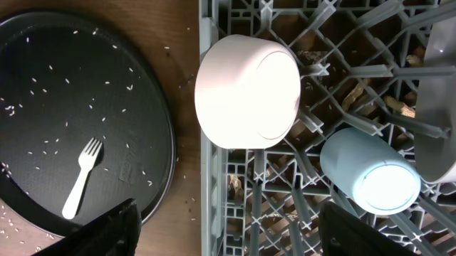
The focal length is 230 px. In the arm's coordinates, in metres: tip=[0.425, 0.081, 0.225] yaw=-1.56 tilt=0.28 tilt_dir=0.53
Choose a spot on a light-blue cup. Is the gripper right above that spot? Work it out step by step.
Light-blue cup: pixel (365, 167)
Spot straight below the gripper: (245, 141)
Error right in the picture ≈ 0.108 m
Error up in the picture ≈ -0.020 m
Picture right, in the arm's axes = (cos(yaw), sin(yaw)) = (cos(-1.56), sin(-1.56)) = (0.011, -1.000)
Picture up, in the arm's axes = (-sin(yaw), cos(yaw)) = (1.000, 0.011)
Move = error right · picture right + error up · picture up = 0.108 · (0.011, -1.000) + (-0.020) · (1.000, 0.011) = (-0.019, -0.108) m
Target = tip + move = (0.425, 0.081) + (-0.019, -0.108) = (0.406, -0.027) m
Distance to move = √((-0.019)² + (-0.108)²) = 0.110 m
Lined up (within 0.02 m)? 0.110 ≥ 0.02, so no
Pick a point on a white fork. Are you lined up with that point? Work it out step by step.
White fork: pixel (89, 153)
Spot straight below the gripper: (245, 141)
Error right in the picture ≈ -0.250 m
Error up in the picture ≈ -0.058 m
Picture right, in the arm's axes = (cos(yaw), sin(yaw)) = (cos(-1.56), sin(-1.56)) = (0.011, -1.000)
Picture up, in the arm's axes = (-sin(yaw), cos(yaw)) = (1.000, 0.011)
Move = error right · picture right + error up · picture up = -0.250 · (0.011, -1.000) + (-0.058) · (1.000, 0.011) = (-0.061, 0.249) m
Target = tip + move = (0.425, 0.081) + (-0.061, 0.249) = (0.364, 0.330) m
Distance to move = √((-0.061)² + 0.249²) = 0.256 m
Lined up (within 0.02 m)? 0.256 ≥ 0.02, so no
